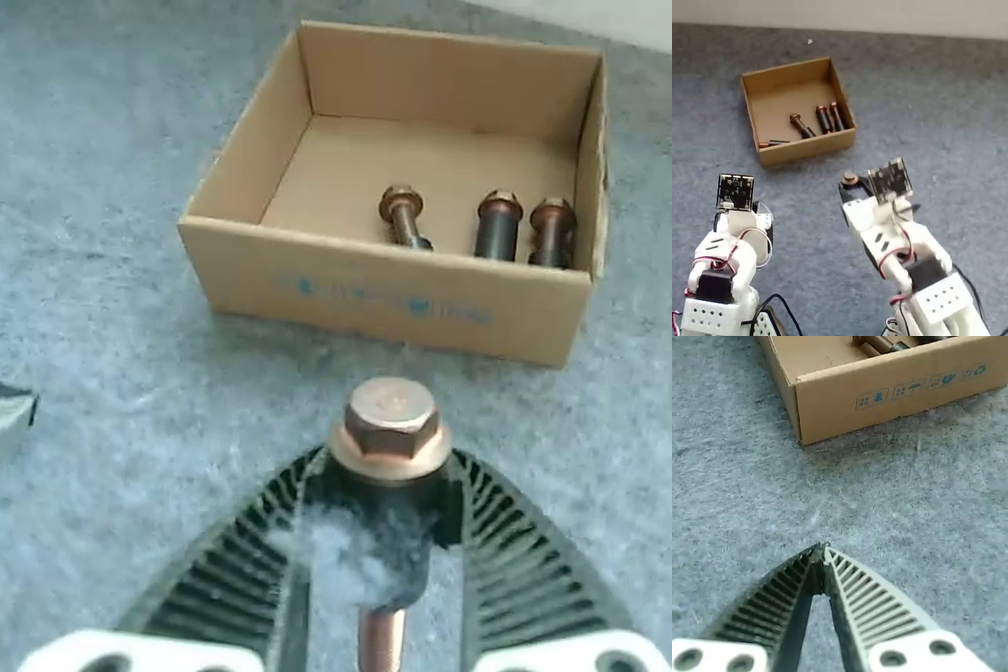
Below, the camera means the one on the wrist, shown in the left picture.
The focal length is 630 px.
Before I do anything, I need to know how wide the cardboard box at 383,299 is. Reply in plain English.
Probably around 6.3 inches.
